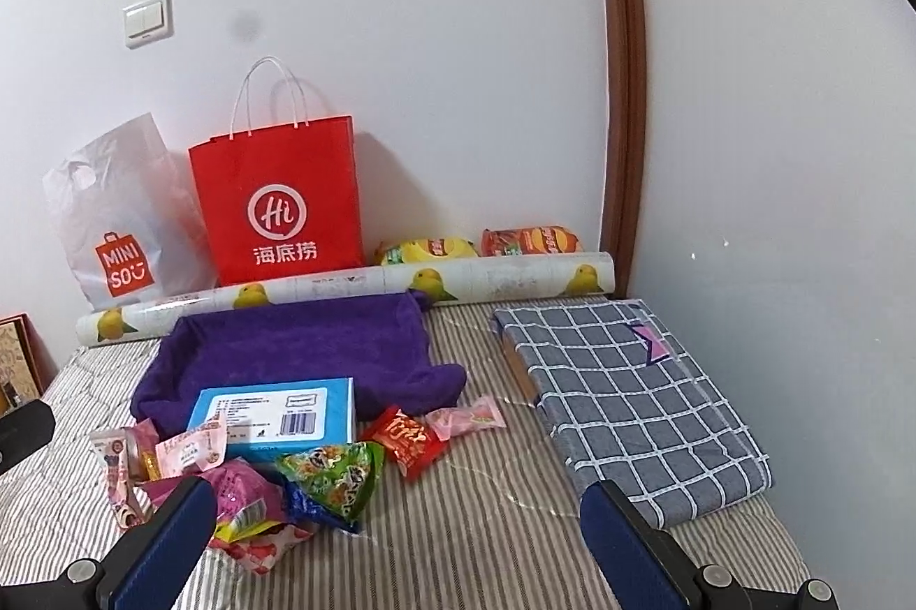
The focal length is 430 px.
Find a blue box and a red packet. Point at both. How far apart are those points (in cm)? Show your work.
Blue box: pixel (274, 417), depth ≈ 36.8 cm
Red packet: pixel (404, 438), depth ≈ 39.2 cm
Difference across the image ≈ 11.7 cm
Depth difference = 39.2 - 36.8 = 2.4 cm
Straight-line distance = √(difference across the image² + depth difference²) = √(11.7² + 2.4²) = 11.9 cm
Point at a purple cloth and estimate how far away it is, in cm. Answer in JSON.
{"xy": [292, 350], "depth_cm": 55.5}
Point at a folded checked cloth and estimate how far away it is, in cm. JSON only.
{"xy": [628, 391], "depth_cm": 41.9}
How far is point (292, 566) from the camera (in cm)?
31.0
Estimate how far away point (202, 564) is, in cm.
30.7
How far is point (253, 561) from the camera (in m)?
0.287
